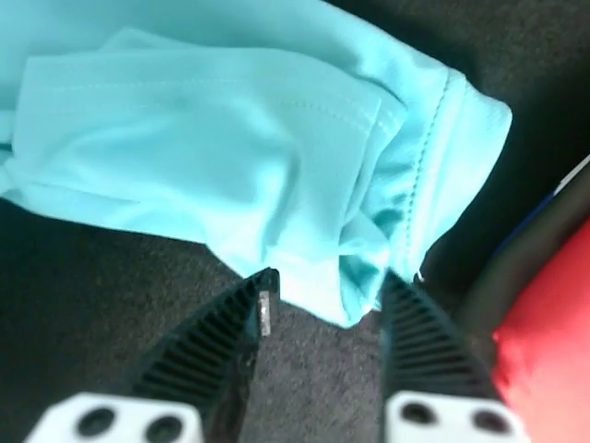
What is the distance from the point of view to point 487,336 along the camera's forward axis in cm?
16.8

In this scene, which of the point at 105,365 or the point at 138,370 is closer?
the point at 138,370

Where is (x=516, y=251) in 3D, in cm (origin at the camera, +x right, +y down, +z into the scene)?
(9.4, 1.5, 17.4)

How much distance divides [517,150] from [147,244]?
0.166 meters

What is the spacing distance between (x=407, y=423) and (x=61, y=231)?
0.169 m

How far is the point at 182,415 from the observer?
74 mm

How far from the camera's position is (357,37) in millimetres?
151

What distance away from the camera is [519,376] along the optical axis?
0.468 ft

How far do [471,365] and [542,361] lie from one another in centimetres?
7.0

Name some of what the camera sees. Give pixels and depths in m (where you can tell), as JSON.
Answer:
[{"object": "red shirt", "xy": [548, 370], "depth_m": 0.140}, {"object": "teal shirt", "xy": [185, 138]}]

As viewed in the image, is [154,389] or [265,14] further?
[265,14]

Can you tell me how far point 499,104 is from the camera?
6.24 inches

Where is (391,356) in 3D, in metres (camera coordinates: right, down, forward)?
(0.022, 0.031, 0.093)

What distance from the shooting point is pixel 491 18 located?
0.161m

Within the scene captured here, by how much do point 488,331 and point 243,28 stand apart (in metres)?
0.151

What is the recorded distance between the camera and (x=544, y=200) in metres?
0.183

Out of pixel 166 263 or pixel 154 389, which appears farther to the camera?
pixel 166 263

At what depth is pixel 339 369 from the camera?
21.1 centimetres
